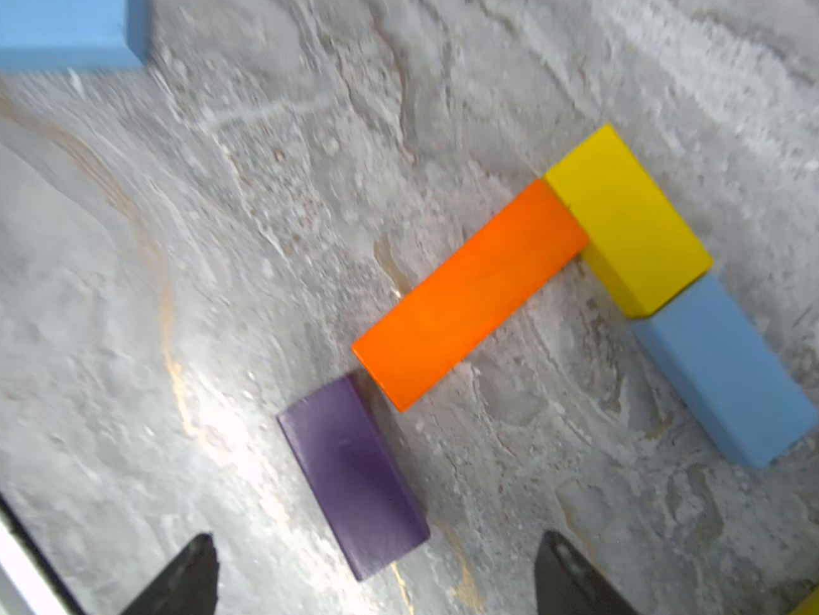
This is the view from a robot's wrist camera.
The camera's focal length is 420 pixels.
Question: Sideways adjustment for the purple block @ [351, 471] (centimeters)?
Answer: left: 1.1

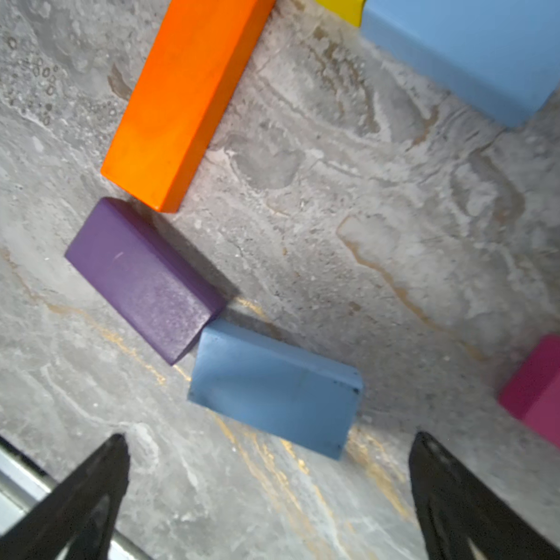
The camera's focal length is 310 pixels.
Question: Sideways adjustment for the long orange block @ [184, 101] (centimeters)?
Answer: left: 3.2

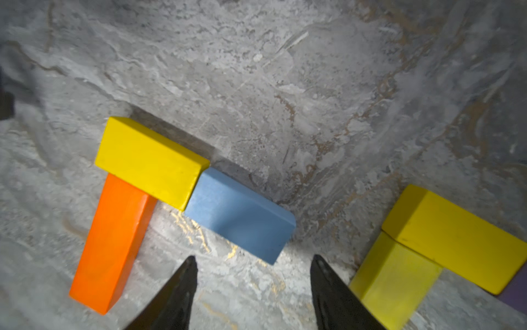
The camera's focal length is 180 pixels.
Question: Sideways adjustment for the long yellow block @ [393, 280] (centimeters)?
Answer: right: 7.6

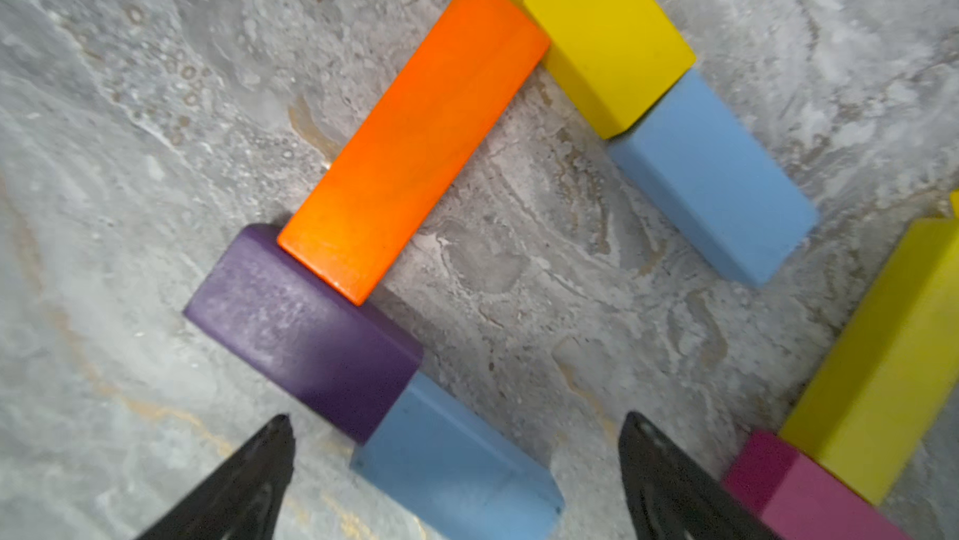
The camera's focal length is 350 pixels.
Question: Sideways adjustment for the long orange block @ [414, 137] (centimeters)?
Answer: left: 1.4

